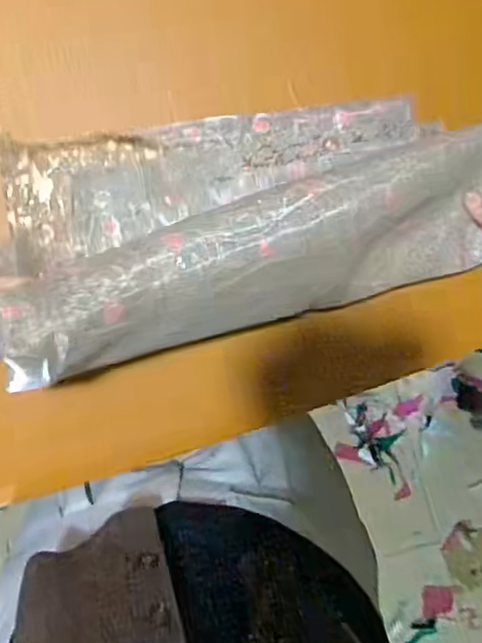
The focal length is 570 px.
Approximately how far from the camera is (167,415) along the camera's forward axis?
540mm

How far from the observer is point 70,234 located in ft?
1.58

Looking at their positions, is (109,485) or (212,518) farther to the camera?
(109,485)

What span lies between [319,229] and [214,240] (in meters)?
0.08

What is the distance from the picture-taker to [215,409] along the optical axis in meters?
0.56

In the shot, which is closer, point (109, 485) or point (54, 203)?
point (54, 203)

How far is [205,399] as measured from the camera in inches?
21.76

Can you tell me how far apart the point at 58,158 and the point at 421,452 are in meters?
1.10

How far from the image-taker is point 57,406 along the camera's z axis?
495 millimetres

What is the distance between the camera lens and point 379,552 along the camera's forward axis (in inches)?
54.62

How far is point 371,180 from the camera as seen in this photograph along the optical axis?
39.7 centimetres

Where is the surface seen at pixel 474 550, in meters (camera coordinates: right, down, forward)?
(0.445, 0.428, 1.375)

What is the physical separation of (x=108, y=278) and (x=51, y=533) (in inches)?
11.27

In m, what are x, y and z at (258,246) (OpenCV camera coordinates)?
(0.008, -0.050, 0.357)

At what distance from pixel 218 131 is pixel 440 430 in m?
1.04

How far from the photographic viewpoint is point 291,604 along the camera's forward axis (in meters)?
0.45

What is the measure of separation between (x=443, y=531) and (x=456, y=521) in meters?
0.03

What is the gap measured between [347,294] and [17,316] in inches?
10.59

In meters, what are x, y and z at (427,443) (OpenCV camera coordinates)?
(0.368, 0.226, 1.363)

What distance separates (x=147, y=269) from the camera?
0.33 meters
